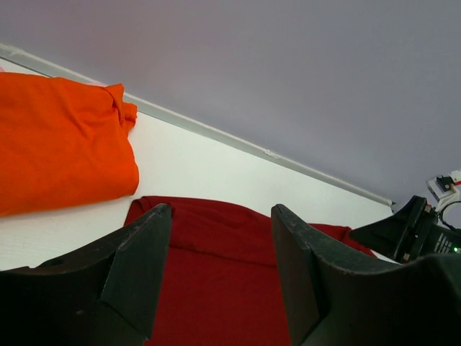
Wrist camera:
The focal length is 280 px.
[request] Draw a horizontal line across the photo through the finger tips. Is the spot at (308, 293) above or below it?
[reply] In the photo, the spot at (308, 293) is below the finger tips.
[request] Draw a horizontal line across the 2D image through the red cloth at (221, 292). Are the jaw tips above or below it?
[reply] The jaw tips appear above the red cloth at (221, 292) in the 2D image.
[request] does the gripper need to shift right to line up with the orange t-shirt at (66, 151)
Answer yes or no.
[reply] no
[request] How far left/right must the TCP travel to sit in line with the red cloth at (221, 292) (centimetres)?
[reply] Should be 1.2 cm left.
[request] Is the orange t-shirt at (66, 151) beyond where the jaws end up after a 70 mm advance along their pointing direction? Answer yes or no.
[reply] yes
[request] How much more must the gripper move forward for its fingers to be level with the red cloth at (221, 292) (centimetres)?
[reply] Roughly 6.1 cm.
